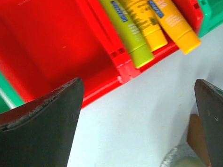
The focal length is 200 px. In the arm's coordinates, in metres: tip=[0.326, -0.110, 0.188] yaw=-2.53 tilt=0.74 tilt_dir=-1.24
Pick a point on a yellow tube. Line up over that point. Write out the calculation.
Yellow tube: pixel (168, 16)
Going straight down, the gripper lands at: (118, 60)
Error right in the image: about 0.073 m
Error up in the image: about 0.054 m
Image right, in the arm's axes = (cos(yaw), sin(yaw)) = (cos(-2.53), sin(-2.53)) = (-0.819, -0.574)
Image up, in the arm's axes = (-sin(yaw), cos(yaw)) = (0.574, -0.819)
Move = error right * image right + error up * image up = 0.073 * (-0.819, -0.574) + 0.054 * (0.574, -0.819) = (-0.029, -0.086) m
New position = tip + move = (0.326, -0.110) + (-0.029, -0.086) = (0.297, -0.196) m
Distance to move = sqrt((-0.029)^2 + (-0.086)^2) = 0.091 m
Lined up to begin with (within 0.02 m)? 0.091 >= 0.02, so no
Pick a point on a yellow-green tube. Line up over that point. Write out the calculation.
Yellow-green tube: pixel (116, 16)
Going straight down, the gripper lands at: (118, 60)
Error right in the image: about 0.001 m
Error up in the image: about 0.054 m
Image right, in the arm's axes = (cos(yaw), sin(yaw)) = (cos(-2.53), sin(-2.53)) = (-0.819, -0.574)
Image up, in the arm's axes = (-sin(yaw), cos(yaw)) = (0.574, -0.819)
Move = error right * image right + error up * image up = 0.001 * (-0.819, -0.574) + 0.054 * (0.574, -0.819) = (0.030, -0.045) m
New position = tip + move = (0.326, -0.110) + (0.030, -0.045) = (0.356, -0.155) m
Distance to move = sqrt(0.030^2 + (-0.045)^2) = 0.054 m
Lined up to begin with (within 0.02 m)? 0.054 >= 0.02, so no
